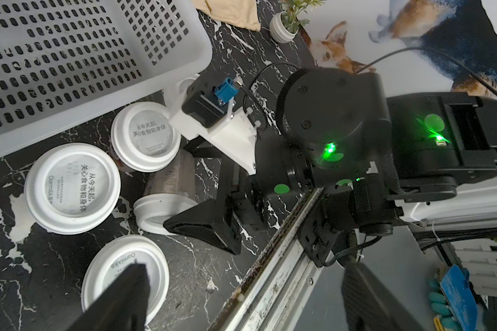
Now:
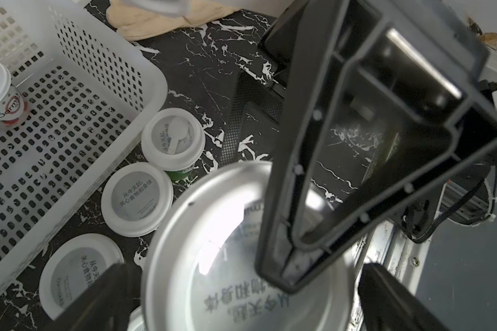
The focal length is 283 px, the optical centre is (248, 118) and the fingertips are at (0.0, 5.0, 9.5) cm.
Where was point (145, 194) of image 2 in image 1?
[155, 136]
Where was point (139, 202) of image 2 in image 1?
[149, 140]
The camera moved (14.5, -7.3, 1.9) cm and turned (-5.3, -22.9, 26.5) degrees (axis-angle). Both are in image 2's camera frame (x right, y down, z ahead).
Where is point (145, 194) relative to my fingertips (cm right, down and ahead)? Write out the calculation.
Same point in image 1: (155, 136)
Lens distortion: small
With the camera's turn undone = (155, 136) rotated by (5.3, 22.9, -26.5) degrees = (279, 123)
Shift in x = 279 - 145 = 134 px
Pixels from centre = 279 - 248 = 31 px
Depth = (focal length * move right - pixels from centre * move ahead) / shift = (283 * 14.5 - 31 * 1.9) / 134 = (4103.5 - 58.9) / 134 = 4044.6 / 134 = 30.2 cm
Right of the camera: about -11.0 cm
Down from the camera: about 7.6 cm
Offset = (right, down, depth) - fingertips = (-11.0, 7.6, 30.2) - (0.0, 5.0, 9.5) = (-11.0, 2.6, 20.7) cm
Between the fingers? no
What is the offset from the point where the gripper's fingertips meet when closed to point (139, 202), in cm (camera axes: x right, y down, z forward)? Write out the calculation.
Same point in image 1: (149, 140)
Lens distortion: small
With the camera's turn undone = (149, 140) rotated by (5.3, 22.9, -26.5) degrees = (275, 128)
Shift in x = 275 - 139 = 136 px
Pixels from centre = 275 - 248 = 27 px
Depth = (focal length * move right - pixels from centre * move ahead) / shift = (283 * 14.5 - 27 * 1.9) / 136 = (4103.5 - 51.3) / 136 = 4052.2 / 136 = 29.8 cm
Right of the camera: about -11.5 cm
Down from the camera: about 8.3 cm
Offset = (right, down, depth) - fingertips = (-11.5, 8.3, 29.8) - (0.0, 5.0, 9.5) = (-11.5, 3.3, 20.3) cm
Between the fingers? no
